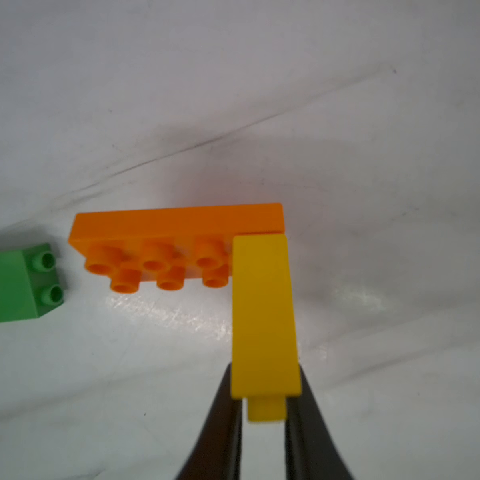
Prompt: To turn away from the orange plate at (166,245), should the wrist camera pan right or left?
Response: Right

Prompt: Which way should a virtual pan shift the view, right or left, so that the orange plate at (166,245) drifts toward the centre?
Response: Left

